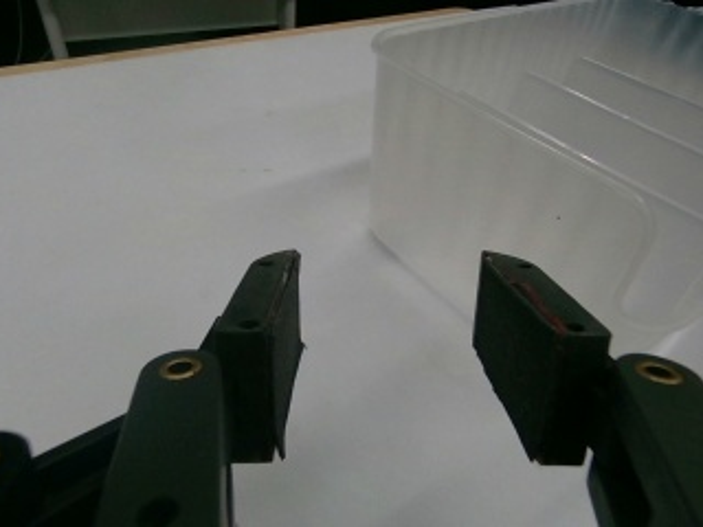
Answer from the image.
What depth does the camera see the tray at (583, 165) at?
13.3 cm
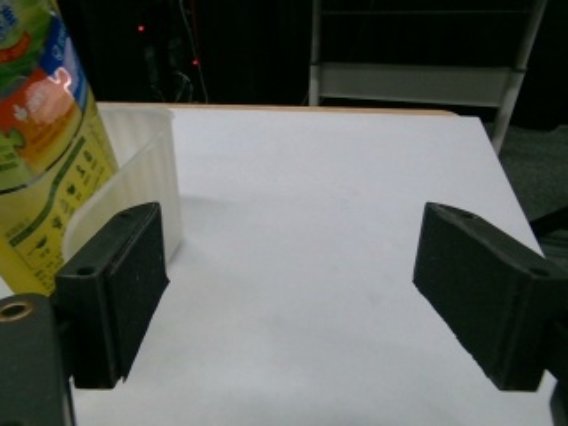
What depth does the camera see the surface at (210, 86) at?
199.4 cm
